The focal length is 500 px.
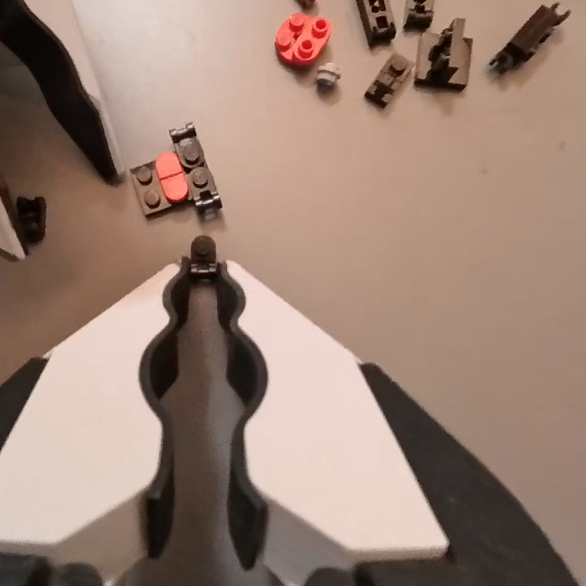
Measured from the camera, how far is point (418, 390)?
162 millimetres

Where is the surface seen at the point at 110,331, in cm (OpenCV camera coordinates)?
(-3.8, 0.8, 9.7)

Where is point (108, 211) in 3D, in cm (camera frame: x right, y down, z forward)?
(-6.1, -2.7, 15.5)

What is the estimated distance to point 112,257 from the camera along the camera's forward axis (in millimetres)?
153

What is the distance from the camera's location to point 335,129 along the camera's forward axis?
0.169 m

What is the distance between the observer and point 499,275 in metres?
0.170

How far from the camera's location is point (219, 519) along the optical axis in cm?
14.7

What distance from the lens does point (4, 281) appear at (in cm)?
14.7

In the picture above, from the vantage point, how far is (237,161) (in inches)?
6.43

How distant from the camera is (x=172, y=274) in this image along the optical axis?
0.119 m

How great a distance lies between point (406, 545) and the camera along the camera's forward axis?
0.066 metres
